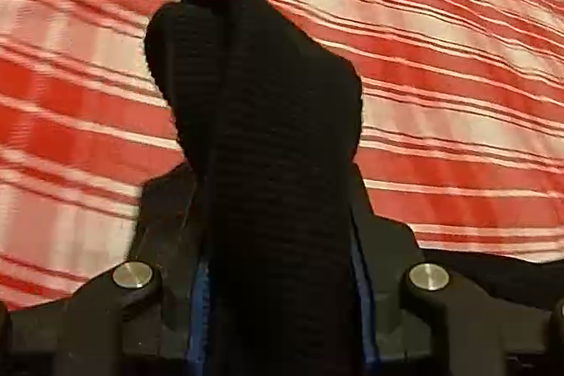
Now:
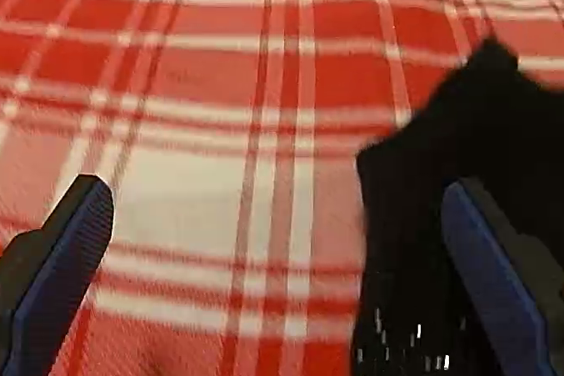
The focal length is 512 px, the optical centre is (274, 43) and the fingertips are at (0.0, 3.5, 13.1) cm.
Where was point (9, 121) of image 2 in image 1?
[13, 187]
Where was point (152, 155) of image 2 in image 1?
[123, 227]
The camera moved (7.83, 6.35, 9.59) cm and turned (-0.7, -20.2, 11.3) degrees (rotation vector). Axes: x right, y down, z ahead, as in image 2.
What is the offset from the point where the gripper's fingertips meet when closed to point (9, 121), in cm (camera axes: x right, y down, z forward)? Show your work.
In image 1: (13, 187)
Lens distortion: significant, but it mostly cancels in the depth
Without the rotation = (13, 187) rotated by (0.7, 20.2, -11.3) degrees = (241, 194)
Disparity in x = 241 - 9 = 232 px
Pixels from centre = 241 - 274 = -33 px
Depth = (focal length * move right - pixels from centre * move ahead) / disparity = (512 * 7.83 - (-33) * 9.59) / 232 = (4008.96 - (-316.47)) / 232 = 4325.43 / 232 = 18.6 cm
Right of the camera ~ -10.7 cm
Down from the camera ~ 3.2 cm
From the fingertips = (right, down, depth) - fingertips = (-10.7, 3.2, 18.6) - (0.0, 3.5, 13.1) = (-10.7, -0.3, 5.5) cm
Is that point where the fingertips would close? no
